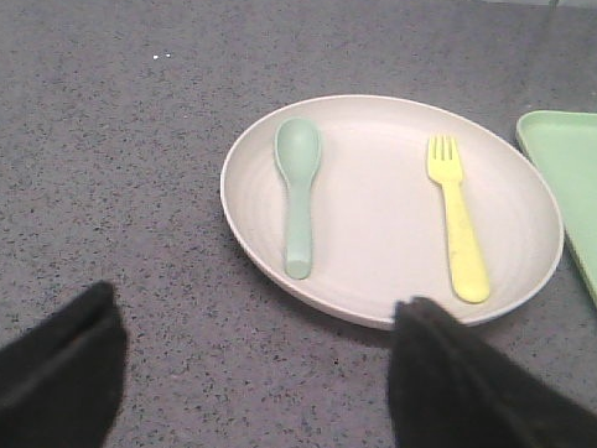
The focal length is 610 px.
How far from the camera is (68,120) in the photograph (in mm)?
481

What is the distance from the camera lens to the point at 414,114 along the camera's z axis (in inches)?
19.30

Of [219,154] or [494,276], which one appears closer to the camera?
[494,276]

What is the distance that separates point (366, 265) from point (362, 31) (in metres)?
0.332

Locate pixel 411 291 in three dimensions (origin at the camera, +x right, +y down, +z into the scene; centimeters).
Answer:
(7.0, 4.2, 38.3)

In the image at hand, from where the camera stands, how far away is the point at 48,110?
489mm

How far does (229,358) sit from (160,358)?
38 millimetres

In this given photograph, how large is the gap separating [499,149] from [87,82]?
0.349 m

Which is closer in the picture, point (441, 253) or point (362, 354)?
point (362, 354)

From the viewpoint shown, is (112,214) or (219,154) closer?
(112,214)

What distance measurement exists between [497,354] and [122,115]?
0.449 meters

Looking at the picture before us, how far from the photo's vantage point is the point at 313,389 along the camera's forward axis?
32.8cm

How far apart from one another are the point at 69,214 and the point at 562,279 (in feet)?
1.073

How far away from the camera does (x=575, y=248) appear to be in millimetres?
409

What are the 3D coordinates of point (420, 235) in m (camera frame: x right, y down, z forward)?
(0.083, 0.008, 0.420)

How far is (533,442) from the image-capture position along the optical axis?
0.074m

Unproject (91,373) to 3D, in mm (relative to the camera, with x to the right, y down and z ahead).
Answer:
(-32, 23, 93)

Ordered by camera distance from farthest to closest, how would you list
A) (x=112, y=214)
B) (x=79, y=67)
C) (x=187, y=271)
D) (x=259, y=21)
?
1. (x=259, y=21)
2. (x=79, y=67)
3. (x=112, y=214)
4. (x=187, y=271)

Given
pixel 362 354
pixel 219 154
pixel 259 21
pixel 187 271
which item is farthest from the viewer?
pixel 259 21

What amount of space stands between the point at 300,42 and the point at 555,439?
573 millimetres

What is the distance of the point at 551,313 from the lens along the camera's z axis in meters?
0.383

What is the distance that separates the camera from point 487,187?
450mm

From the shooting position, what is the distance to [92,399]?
95 mm
